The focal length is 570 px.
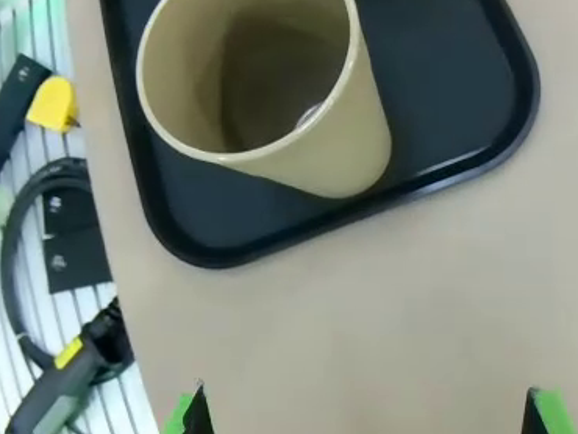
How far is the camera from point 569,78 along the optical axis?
308 millimetres

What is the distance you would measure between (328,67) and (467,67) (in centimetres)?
8.4

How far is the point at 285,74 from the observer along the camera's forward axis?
33.6 centimetres

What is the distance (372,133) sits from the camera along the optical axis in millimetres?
258

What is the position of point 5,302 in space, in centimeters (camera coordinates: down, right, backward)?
(9.1, -32.6, -58.9)

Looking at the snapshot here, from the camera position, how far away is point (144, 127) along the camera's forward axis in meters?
0.39

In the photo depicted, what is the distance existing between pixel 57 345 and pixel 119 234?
0.842 ft

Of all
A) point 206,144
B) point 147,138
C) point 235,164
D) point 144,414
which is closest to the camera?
point 235,164

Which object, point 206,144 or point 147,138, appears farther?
point 147,138

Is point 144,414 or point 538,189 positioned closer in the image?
point 538,189

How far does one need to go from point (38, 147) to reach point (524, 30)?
0.53 meters

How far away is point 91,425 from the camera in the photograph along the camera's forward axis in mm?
552

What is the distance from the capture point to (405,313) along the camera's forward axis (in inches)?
12.74

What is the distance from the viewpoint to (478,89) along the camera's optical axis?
0.32m

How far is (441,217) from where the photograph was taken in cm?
32.4

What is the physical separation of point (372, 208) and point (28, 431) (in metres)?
0.44

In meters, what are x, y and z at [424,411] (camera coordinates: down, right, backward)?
(0.114, 0.078, -0.312)
